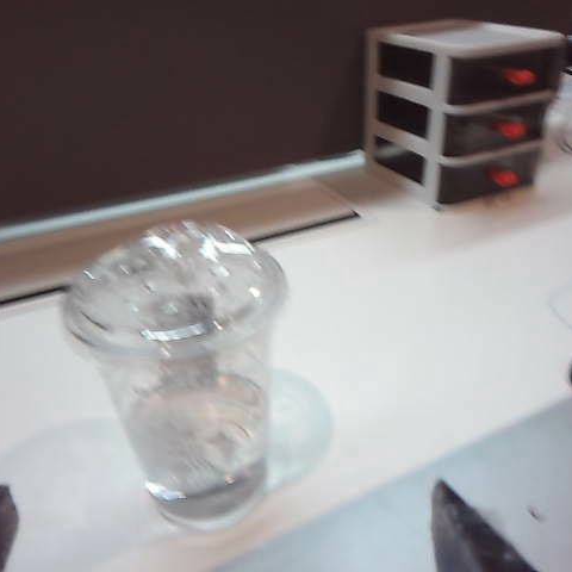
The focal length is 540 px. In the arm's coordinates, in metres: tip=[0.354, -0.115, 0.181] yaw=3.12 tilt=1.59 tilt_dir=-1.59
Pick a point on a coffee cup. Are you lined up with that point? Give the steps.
Coffee cup: at (181, 381)
Going straight down, the gripper lands: below the image
Offset right in the image ≈ -0.031 m
Offset up in the image ≈ 0.102 m
Image right, in the arm's axes = (cos(yaw), sin(yaw)) = (cos(3.12), sin(3.12)) = (-1.000, 0.022)
Image up, in the arm's axes = (-sin(yaw), cos(yaw)) = (-0.022, -1.000)
Move = offset right * image right + offset up * image up = -0.031 * (-1.000, 0.022) + 0.102 * (-0.022, -1.000) = (0.029, -0.103) m
New position = tip + move = (0.354, -0.115) + (0.029, -0.103) = (0.383, -0.218) m
Distance to move = sqrt(0.029^2 + (-0.103)^2) = 0.107 m
Lined up (within 0.02 m)? 0.107 >= 0.02, so no
